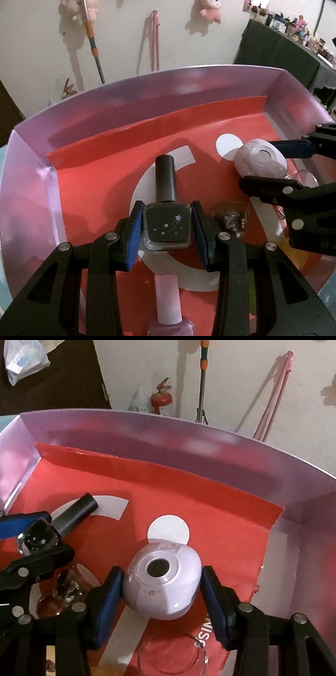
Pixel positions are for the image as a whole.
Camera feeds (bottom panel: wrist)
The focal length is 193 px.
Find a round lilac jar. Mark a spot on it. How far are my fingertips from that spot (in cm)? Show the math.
Where the fingertips would meet: pixel (163, 574), depth: about 12.9 cm
Round lilac jar: pixel (162, 580), depth: about 10.3 cm
Forward = object depth - fingertip depth = 10.3 - 12.9 = -2.6 cm
Right of the fingertips: about 0.0 cm
Down from the fingertips: about -0.4 cm
Straight-line distance = sqrt(forward^2 + right^2 + down^2) = sqrt((-2.6)^2 + 0.0^2 + (-0.4)^2) = 2.6 cm
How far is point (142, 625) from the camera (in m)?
0.12
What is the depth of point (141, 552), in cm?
11.6
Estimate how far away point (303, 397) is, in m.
0.61
